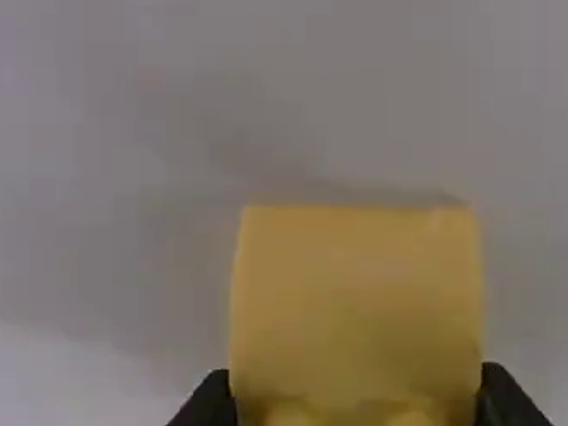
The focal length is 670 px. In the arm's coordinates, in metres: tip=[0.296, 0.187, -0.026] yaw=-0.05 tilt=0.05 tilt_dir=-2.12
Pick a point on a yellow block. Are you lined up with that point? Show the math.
Yellow block: at (358, 295)
Going straight down, the gripper lands at: (364, 404)
Gap right in the image: about 0.000 m
Gap up in the image: about 0.022 m
Image right, in the arm's axes = (cos(yaw), sin(yaw)) = (cos(-0.05), sin(-0.05)) = (0.999, -0.050)
Image up, in the arm's axes = (-sin(yaw), cos(yaw)) = (0.050, 0.999)
Move = gap right * image right + gap up * image up = 0.000 * (0.999, -0.050) + 0.022 * (0.050, 0.999) = (0.001, 0.022) m
New position = tip + move = (0.296, 0.187) + (0.001, 0.022) = (0.297, 0.209) m
Distance to move = sqrt(0.001^2 + 0.022^2) = 0.022 m
Lined up (within 0.02 m)? 0.022 >= 0.02, so no
